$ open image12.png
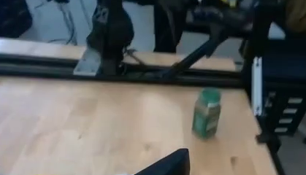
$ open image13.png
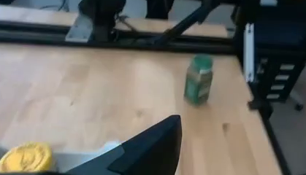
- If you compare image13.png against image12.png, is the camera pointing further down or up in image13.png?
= down
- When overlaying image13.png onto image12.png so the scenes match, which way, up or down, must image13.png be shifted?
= down
